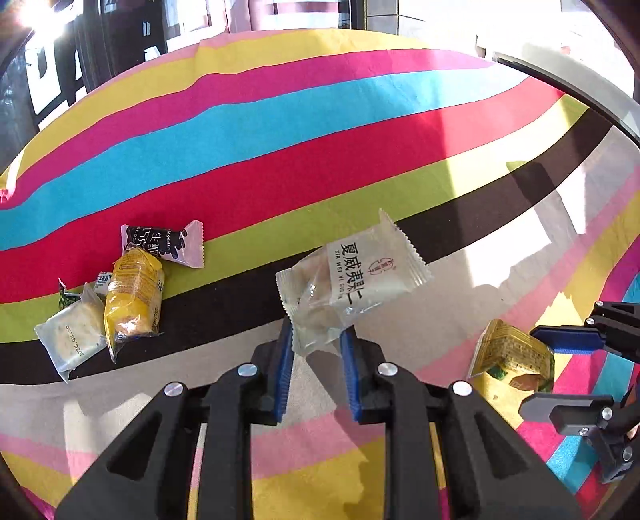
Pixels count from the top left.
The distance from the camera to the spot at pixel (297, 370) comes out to 0.12 metres.
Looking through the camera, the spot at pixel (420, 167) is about 0.20 metres away.
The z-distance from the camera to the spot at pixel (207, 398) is 0.07 metres.
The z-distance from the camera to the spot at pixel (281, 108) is 0.20 metres.
